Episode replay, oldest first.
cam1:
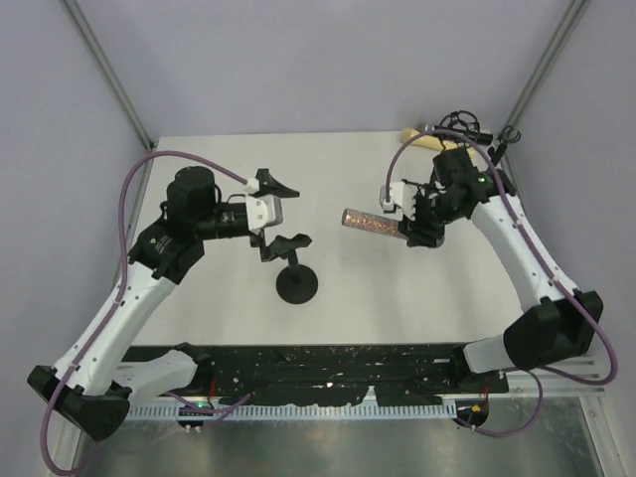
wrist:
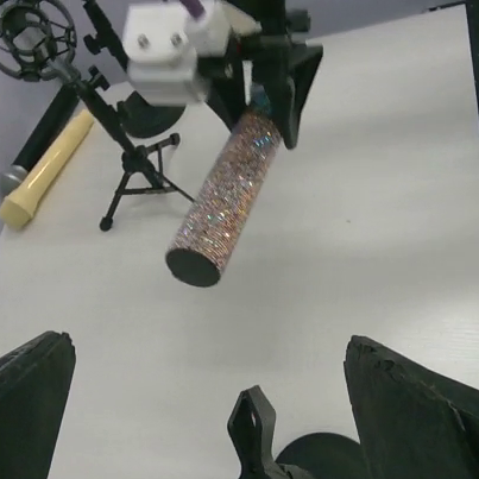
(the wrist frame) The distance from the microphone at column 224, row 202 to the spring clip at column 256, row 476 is seventeen centimetres.
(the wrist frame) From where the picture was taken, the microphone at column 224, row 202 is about thirty-one centimetres away.
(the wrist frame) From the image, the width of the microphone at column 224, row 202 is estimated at four centimetres.
